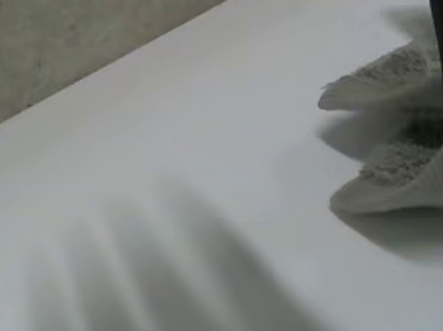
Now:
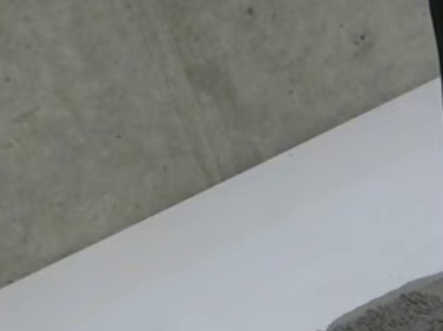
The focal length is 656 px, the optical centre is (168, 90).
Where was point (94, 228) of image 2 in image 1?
[106, 50]
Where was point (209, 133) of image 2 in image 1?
out of view
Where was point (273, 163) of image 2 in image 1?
out of view
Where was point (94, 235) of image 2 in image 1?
[107, 57]
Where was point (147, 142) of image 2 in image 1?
out of view
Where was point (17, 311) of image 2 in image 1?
[40, 126]
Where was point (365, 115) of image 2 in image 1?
out of view
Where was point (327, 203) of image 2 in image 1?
out of view
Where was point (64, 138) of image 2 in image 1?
out of view
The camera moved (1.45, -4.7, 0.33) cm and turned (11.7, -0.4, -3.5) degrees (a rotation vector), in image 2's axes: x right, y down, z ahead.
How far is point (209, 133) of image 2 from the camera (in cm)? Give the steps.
Match in image 1: out of view, so can't triangulate
Estimated depth ≈ 67.9 cm
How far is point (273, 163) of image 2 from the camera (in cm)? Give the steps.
Match in image 1: out of view, so can't triangulate
Estimated depth ≈ 66.8 cm
